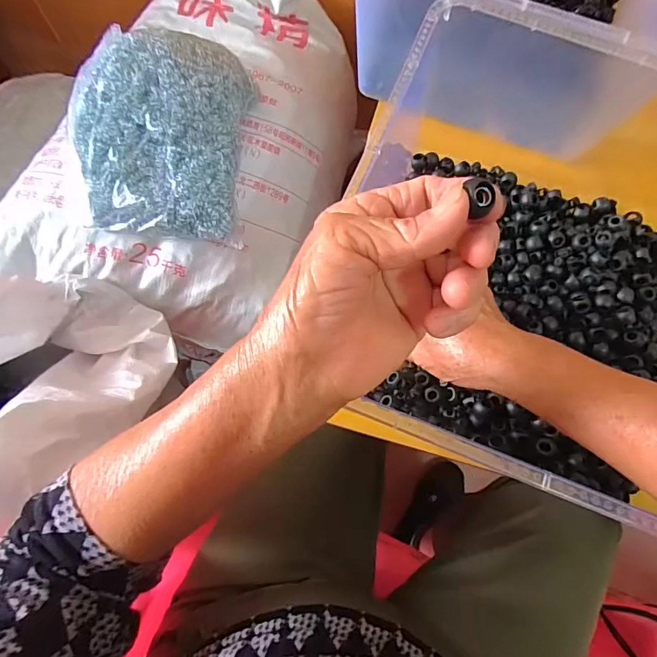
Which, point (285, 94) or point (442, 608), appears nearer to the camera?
point (442, 608)

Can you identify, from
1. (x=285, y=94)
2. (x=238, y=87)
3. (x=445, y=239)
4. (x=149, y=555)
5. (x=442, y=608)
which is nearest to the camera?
(x=445, y=239)

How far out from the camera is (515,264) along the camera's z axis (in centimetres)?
37.6

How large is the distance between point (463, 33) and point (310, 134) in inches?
8.55

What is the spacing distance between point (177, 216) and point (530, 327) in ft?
1.16

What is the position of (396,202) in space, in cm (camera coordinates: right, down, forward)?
(3.2, -5.8, 19.6)

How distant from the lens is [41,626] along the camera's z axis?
0.20m

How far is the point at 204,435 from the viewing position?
0.636 feet

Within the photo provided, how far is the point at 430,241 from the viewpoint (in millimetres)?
166

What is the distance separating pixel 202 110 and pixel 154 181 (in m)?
0.09

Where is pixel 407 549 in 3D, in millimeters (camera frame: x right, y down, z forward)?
(98, 275, 528)

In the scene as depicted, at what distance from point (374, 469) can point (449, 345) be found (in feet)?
0.79

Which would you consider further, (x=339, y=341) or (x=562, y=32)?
(x=562, y=32)

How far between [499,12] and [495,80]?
0.13 metres

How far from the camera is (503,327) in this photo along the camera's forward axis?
0.27 m

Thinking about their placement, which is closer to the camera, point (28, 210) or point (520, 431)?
point (520, 431)

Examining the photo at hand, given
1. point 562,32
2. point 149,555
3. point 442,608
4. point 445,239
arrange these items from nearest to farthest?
point 445,239 → point 149,555 → point 562,32 → point 442,608

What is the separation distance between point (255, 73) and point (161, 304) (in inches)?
12.77

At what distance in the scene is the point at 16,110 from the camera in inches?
29.00

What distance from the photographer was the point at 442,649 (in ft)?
1.28

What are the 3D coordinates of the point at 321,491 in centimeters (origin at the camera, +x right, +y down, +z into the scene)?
(-0.7, 17.0, 44.0)

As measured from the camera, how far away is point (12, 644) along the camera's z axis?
186 millimetres

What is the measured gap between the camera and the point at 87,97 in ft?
1.41
